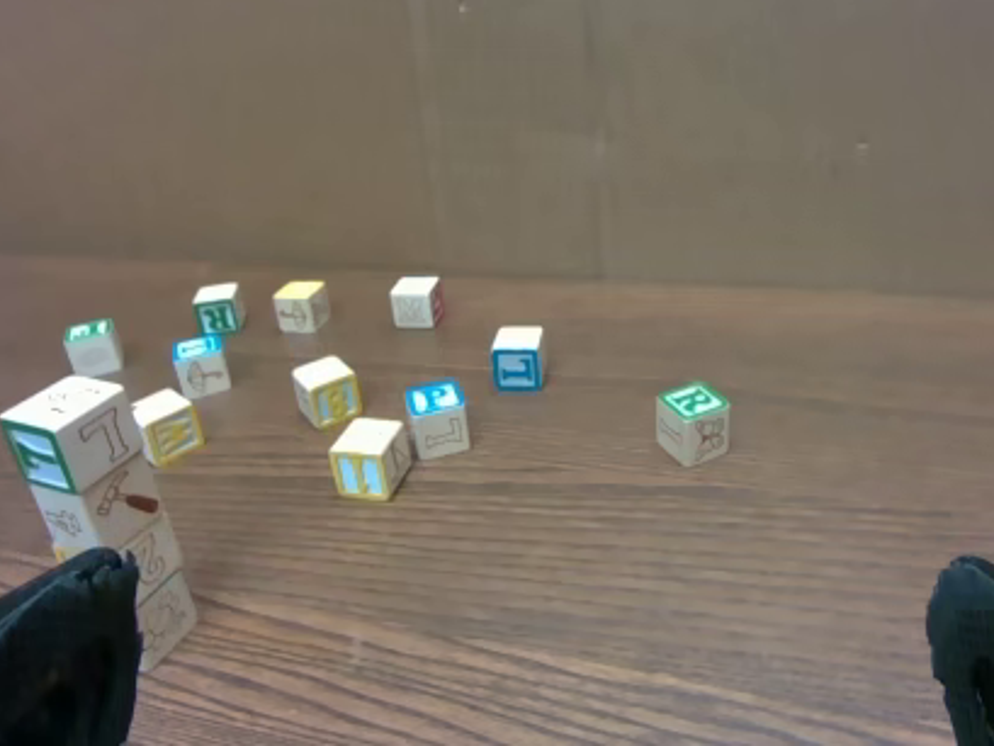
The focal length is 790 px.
Prompt: From the camera's viewpoint, on which side of the blue-marked cube at [521, 341] is the pale cube at [370, 453] not located: right or left?
Response: Right.

Prompt: If the blue-marked cube at [521, 341] were turned to face away from the pale cube at [370, 453], which way would it face in the image, right or left?
Response: Right.

